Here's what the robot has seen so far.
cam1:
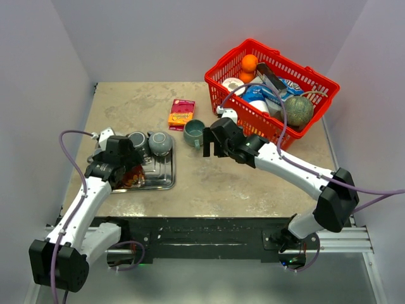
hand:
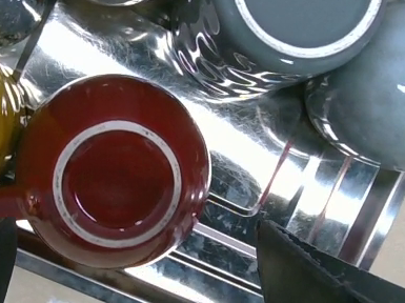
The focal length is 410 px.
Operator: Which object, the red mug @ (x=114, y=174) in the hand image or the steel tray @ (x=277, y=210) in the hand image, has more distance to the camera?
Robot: the steel tray
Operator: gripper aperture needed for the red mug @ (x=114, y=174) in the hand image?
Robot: 92 millimeters
